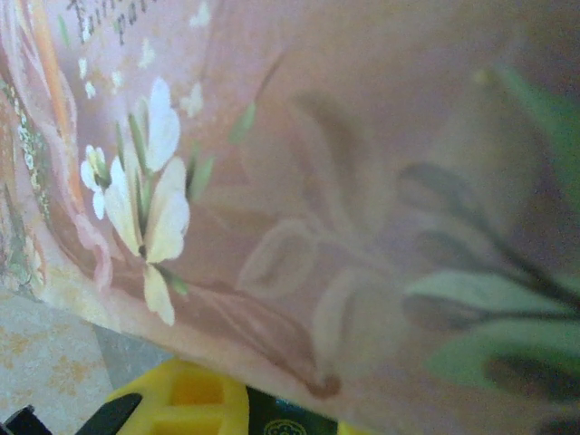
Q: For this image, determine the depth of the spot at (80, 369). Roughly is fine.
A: It's 54 cm away.
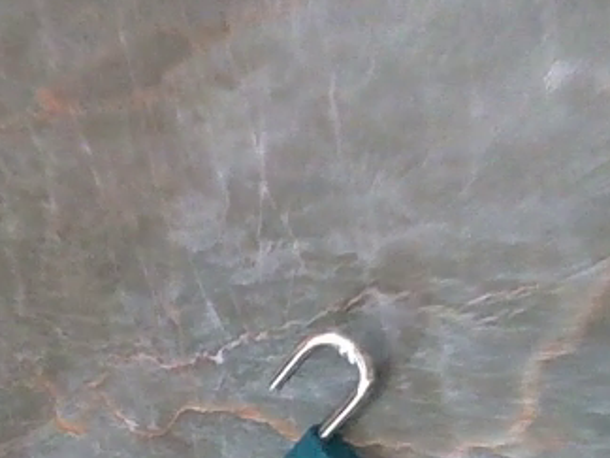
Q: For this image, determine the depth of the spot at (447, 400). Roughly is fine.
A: It's 17 cm away.
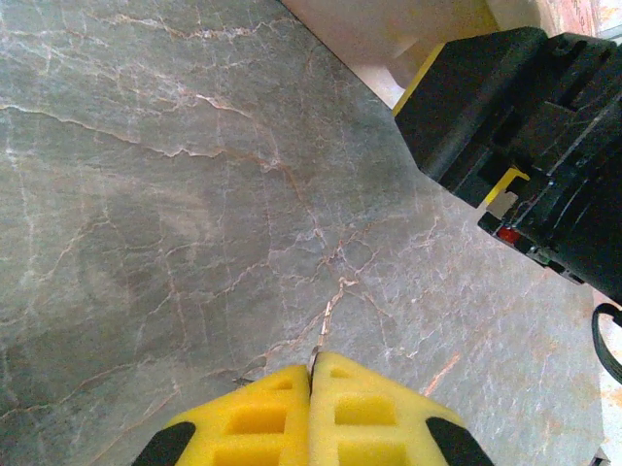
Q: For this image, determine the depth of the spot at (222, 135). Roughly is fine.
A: It's 14 cm away.
